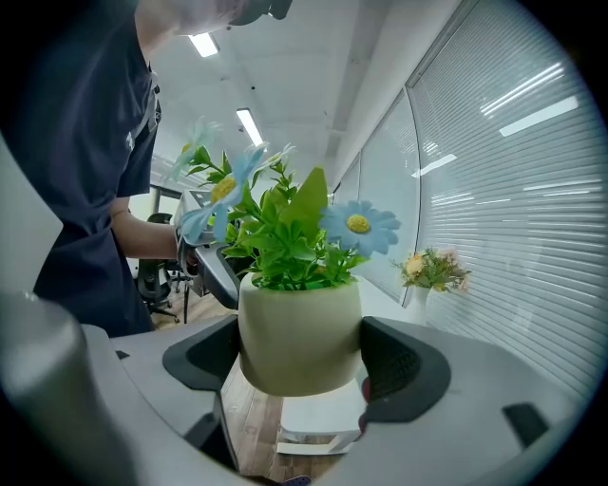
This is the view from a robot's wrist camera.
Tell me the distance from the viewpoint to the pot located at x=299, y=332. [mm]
76
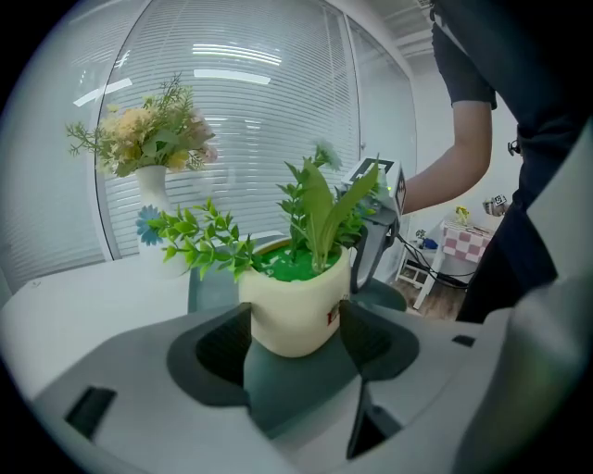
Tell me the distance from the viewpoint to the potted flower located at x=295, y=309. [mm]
75
